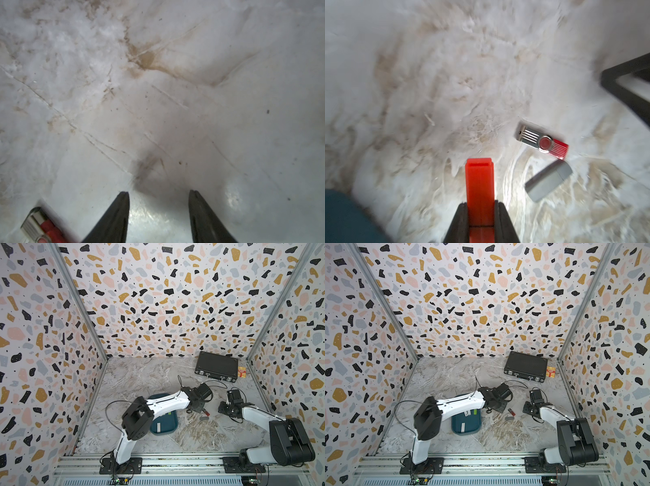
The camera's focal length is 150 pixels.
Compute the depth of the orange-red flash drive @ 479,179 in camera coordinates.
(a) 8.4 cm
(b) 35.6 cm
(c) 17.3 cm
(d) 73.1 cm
a
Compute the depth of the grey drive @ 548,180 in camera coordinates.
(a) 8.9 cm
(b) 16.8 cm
b
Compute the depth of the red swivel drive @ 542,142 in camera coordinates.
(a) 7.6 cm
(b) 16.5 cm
b
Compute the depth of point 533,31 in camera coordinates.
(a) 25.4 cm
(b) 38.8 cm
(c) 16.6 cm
c
